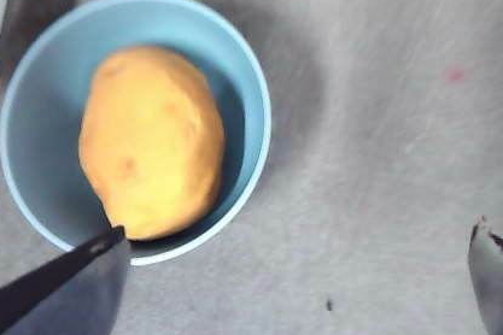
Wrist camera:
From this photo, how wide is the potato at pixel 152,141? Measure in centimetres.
6.6 cm.
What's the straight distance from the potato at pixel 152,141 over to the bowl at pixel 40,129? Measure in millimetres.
66 mm.
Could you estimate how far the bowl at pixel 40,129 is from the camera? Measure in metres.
0.261 m.
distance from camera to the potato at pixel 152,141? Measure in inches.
9.2 in.
